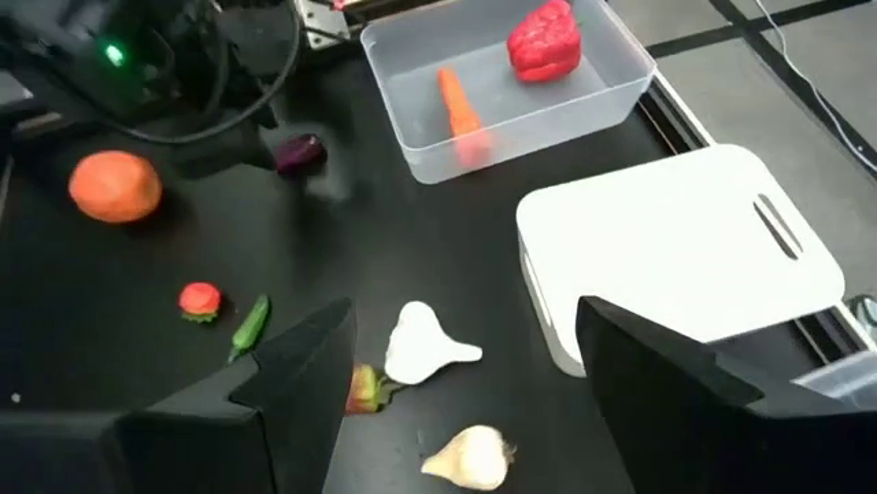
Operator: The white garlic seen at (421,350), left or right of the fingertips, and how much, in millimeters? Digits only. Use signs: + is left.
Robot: 23
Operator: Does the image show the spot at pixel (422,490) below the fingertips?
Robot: Yes
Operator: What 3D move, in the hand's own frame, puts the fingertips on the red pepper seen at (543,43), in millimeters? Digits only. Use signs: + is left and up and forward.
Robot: (-100, 91, 414)
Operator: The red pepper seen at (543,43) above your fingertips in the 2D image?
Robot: Yes
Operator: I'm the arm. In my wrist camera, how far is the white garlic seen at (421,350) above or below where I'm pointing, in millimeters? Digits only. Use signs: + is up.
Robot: -142
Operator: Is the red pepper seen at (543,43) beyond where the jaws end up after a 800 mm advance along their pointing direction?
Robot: No
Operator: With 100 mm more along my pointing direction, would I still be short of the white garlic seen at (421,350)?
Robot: Yes
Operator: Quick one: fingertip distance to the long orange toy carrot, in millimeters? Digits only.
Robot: 332
